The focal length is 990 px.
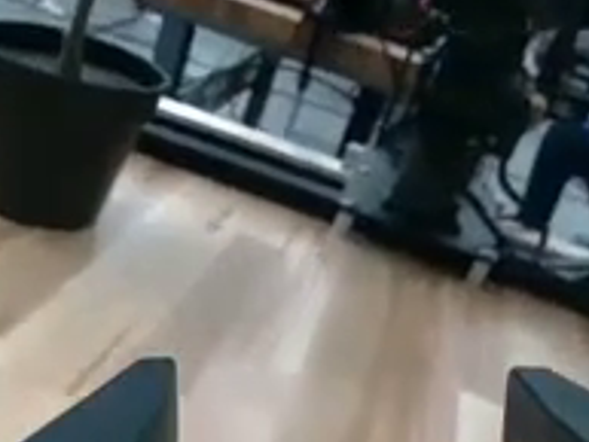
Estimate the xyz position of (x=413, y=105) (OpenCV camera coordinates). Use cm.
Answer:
(8.8, -8.6, 73.9)

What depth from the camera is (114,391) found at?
0.10 metres

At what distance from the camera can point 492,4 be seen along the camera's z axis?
585mm

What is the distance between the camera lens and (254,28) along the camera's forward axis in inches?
70.09

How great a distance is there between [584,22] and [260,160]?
1.088ft

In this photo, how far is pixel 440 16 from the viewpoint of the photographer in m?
0.60

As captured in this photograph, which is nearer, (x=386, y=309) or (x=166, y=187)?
(x=386, y=309)

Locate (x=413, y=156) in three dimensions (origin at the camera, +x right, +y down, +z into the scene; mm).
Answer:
(90, -48, 757)

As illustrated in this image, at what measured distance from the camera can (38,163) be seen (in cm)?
56.6

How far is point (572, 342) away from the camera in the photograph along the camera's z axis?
0.69 m

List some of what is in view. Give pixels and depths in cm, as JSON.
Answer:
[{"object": "table", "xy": [321, 422], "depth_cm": 48.1}]

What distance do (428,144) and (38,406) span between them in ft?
1.38

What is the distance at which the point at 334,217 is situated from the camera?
2.520 feet

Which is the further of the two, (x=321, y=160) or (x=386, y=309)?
(x=321, y=160)

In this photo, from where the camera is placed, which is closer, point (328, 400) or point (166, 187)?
point (328, 400)

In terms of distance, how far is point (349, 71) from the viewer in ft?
5.79

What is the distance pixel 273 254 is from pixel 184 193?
0.314 ft

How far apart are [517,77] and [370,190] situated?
14.9cm
